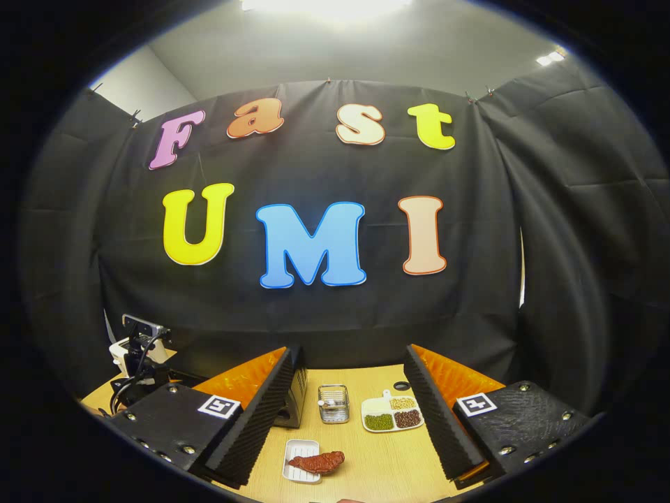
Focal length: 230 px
<question>The point at [485, 253] is how far from the camera? Answer in cm. Use a full sentence.</question>
<answer>The camera is separated from the point at [485, 253] by 68.4 cm.</answer>
<question>I want to know how far the point at [353, 372] is from the point at [485, 253]. Answer in cm. Use a full sentence.</question>
<answer>The distance separating the point at [353, 372] and the point at [485, 253] is roughly 67.7 cm.</answer>
<question>Are the camera and the point at [295, 149] separated by more than 110 cm?</question>
<answer>no</answer>
